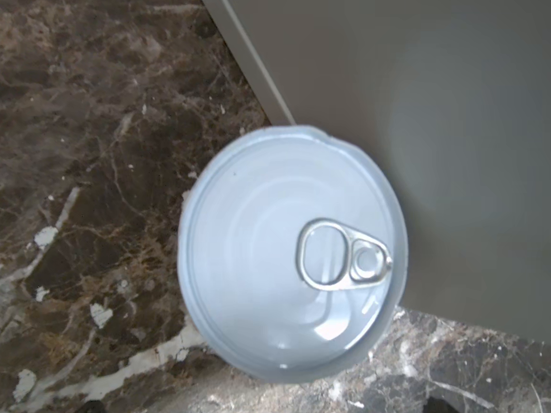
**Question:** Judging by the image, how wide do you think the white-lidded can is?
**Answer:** 7.4 cm

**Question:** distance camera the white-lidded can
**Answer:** 10.1 cm

